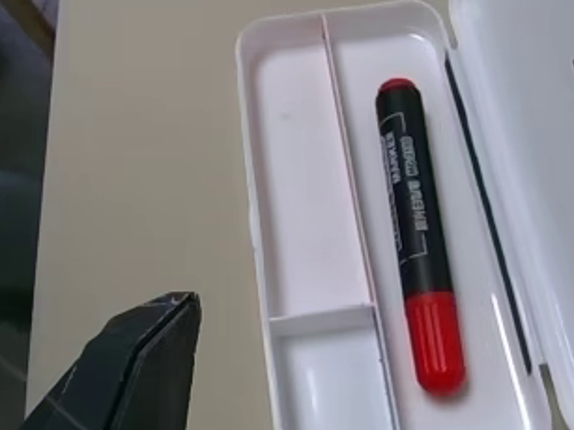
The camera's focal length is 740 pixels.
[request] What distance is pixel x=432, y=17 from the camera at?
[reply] Approximately 30.8 cm.
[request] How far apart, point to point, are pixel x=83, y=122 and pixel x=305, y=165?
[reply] Approximately 9.4 cm.
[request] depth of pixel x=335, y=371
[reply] Approximately 24.5 cm.
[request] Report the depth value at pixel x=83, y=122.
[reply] Approximately 31.0 cm.
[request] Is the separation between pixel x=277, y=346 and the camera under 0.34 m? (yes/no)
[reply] Yes.
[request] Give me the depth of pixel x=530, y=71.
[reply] Approximately 26.3 cm.
